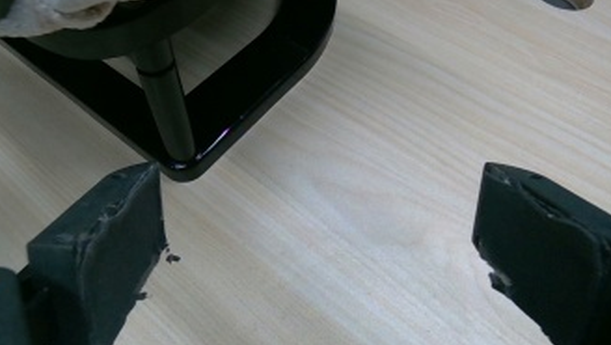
Relative to the camera, the thin post at pixel (168, 112) sits at a depth of 18.0 cm.
Between point (116, 269) and point (313, 56), the greater distance from the camera belongs to point (313, 56).
Point (135, 323) sits 17.9 cm from the camera.
In this image, point (177, 316) is behind point (120, 25) by roughly 5.3 cm.
The picture puts point (192, 81) at a depth of 25.3 cm.
distance from the thin post at pixel (168, 112) to point (135, 323) is roughly 9.5 cm
